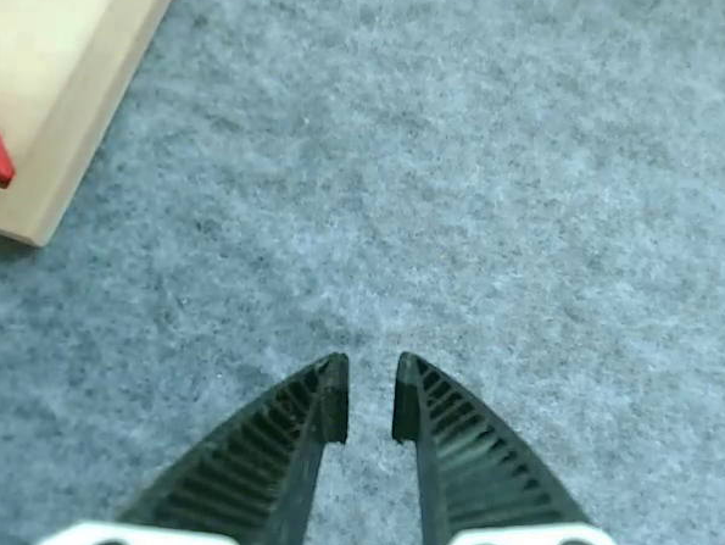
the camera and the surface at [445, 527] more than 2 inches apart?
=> yes
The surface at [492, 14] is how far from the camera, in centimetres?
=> 17.9 centimetres
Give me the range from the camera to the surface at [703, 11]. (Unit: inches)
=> 7.6 inches
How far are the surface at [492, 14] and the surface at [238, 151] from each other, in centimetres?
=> 9.6 centimetres
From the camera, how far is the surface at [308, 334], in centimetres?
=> 14.7 centimetres
